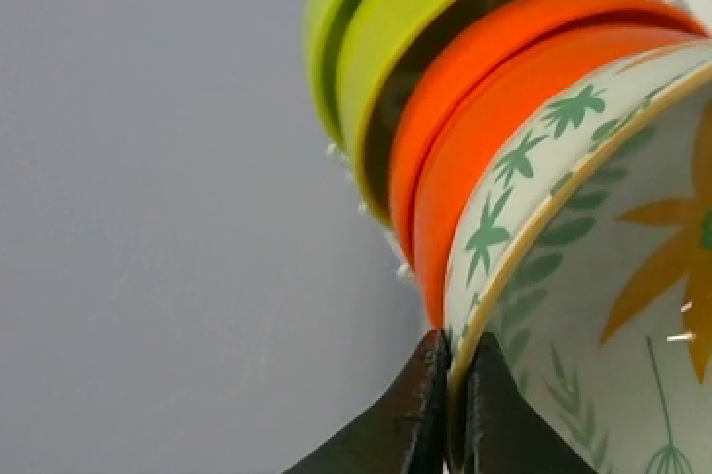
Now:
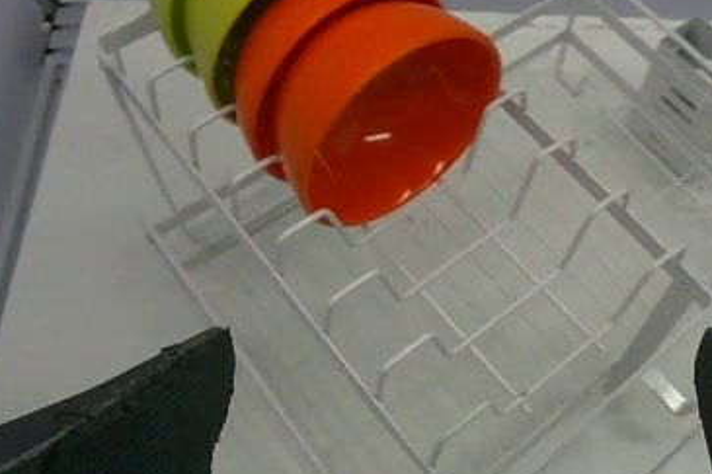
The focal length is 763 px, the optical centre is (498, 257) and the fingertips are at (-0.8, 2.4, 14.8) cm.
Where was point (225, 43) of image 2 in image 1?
[370, 179]
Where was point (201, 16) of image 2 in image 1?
[349, 142]
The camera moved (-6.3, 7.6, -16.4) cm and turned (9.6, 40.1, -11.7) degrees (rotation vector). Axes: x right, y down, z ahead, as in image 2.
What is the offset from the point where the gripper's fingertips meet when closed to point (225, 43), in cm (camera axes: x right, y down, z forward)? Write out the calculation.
Same point in image 1: (370, 179)
Lens distortion: small
Corrected for the turn = (370, 179) rotated by (-9.6, -40.1, 11.7) degrees = (-371, 194)
Parallax in x = -371 - 225 = -596 px
Pixels from centre = -371 - 498 = -869 px
Depth = (focal length · move right - pixels from centre · move ahead) / parallax = (763 · (-6.3) - (-869) · (-16.4)) / (-596) = (-4806.9 - 14251.6) / (-596) = -19058.5 / (-596) = 32.0 cm
Right of the camera = (x - centre x) · depth / focal length = (225 - 498) · 32.0 / 763 = -11.4 cm
Down from the camera = (y - centre y) · depth / focal length = (43 - 257) · 32.0 / 763 = -9.0 cm
From the fingertips = (right, down, depth) - fingertips = (-11.4, -9.0, 32.0) - (-0.8, 2.4, 14.8) = (-10.6, -11.4, 17.2) cm
Between the fingers? no
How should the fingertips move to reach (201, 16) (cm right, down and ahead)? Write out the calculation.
Same point in image 1: (349, 142)
Lens distortion: small
Corrected for the turn = (349, 142) rotated by (-9.6, -40.1, 11.7) degrees = (-396, 132)
Parallax in x = -396 - 201 = -597 px
Pixels from centre = -396 - 498 = -894 px
Depth = (focal length · move right - pixels from centre · move ahead) / parallax = (763 · (-6.3) - (-894) · (-16.4)) / (-597) = (-4806.9 - 14661.6) / (-597) = -19468.5 / (-597) = 32.6 cm
Right of the camera = (x - centre x) · depth / focal length = (201 - 498) · 32.6 / 763 = -12.7 cm
Down from the camera = (y - centre y) · depth / focal length = (16 - 257) · 32.6 / 763 = -10.3 cm
From the fingertips = (right, down, depth) - fingertips = (-12.7, -10.3, 32.6) - (-0.8, 2.4, 14.8) = (-11.9, -12.7, 17.8) cm
Between the fingers? no
